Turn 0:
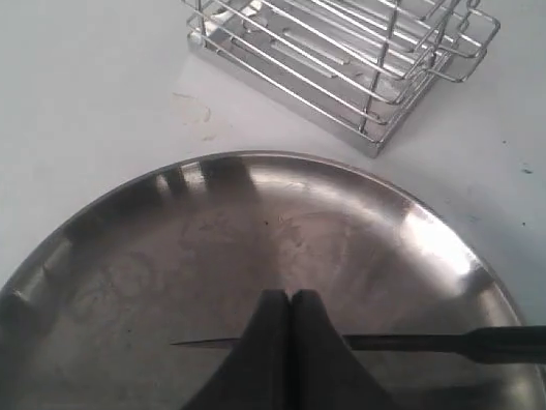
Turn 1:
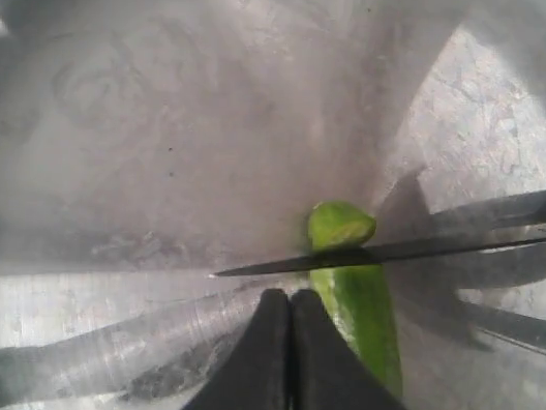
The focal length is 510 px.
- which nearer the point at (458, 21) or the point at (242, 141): point at (242, 141)
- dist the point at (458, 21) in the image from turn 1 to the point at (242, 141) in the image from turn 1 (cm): 10.0
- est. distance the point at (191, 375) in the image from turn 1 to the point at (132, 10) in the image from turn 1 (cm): 11.6
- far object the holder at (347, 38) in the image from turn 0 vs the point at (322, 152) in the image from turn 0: holder at (347, 38) in the image from turn 0
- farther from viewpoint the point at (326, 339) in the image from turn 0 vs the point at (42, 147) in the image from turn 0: point at (42, 147) in the image from turn 0
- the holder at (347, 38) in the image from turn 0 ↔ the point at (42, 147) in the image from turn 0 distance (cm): 22.0
